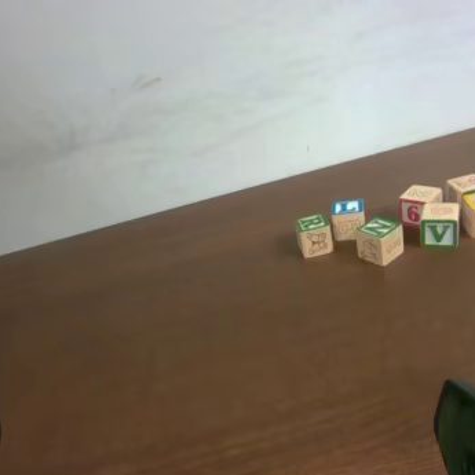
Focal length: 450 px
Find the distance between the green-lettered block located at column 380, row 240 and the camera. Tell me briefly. Its depth is about 391 millimeters.
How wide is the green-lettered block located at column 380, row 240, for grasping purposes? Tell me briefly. Something like 40 millimeters.
